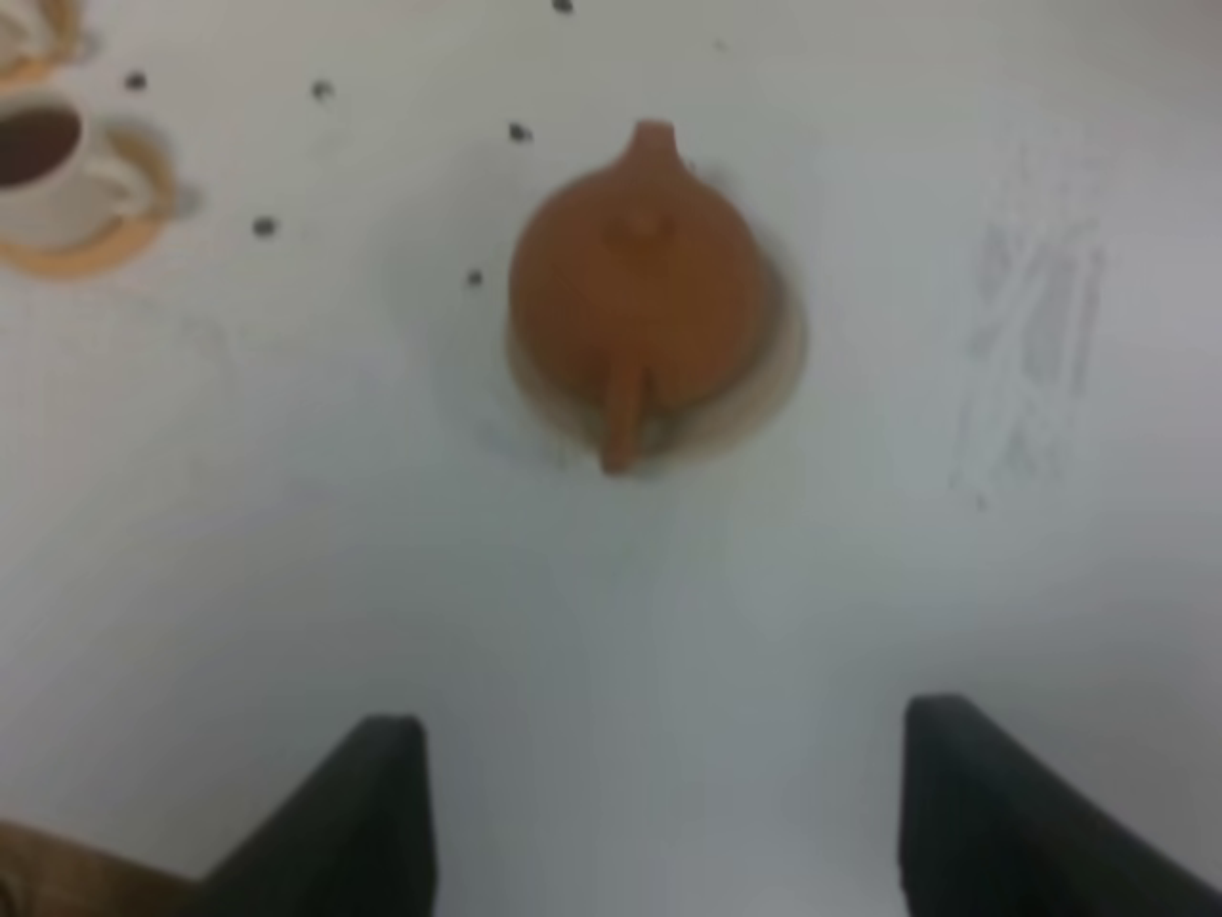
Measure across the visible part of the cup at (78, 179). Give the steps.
Physical size ≈ 5.1 cm
Opposite edges: (78, 106), (78, 245)
Apparent size = 245 - 106 = 139 px
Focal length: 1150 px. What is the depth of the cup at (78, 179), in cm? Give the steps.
Depth = focal length · physical size / apparent size = 1150 · 5.1 / 139 = 42.2 cm
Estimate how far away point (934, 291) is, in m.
0.433
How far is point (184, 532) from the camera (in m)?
0.403
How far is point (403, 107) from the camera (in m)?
0.480
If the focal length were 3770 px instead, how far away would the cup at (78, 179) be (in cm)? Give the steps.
Depth = focal length · physical size / apparent size = 3770 · 5.1 / 139 = 138.3 cm
